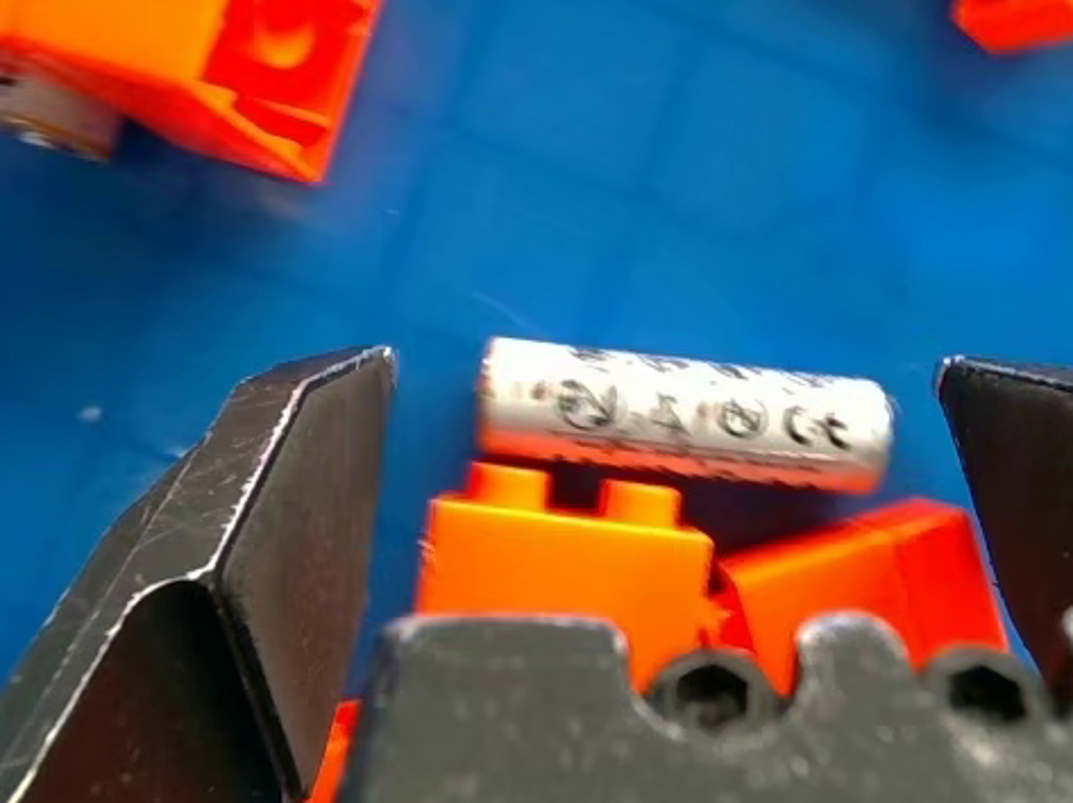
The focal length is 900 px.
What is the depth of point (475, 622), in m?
0.054
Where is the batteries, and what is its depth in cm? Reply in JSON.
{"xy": [686, 416], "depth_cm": 10.6}
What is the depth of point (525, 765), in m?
0.048
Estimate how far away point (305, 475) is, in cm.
7.3
